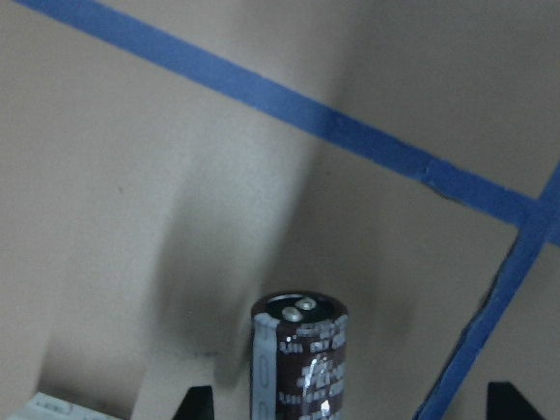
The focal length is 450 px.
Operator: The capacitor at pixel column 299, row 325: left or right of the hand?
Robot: left
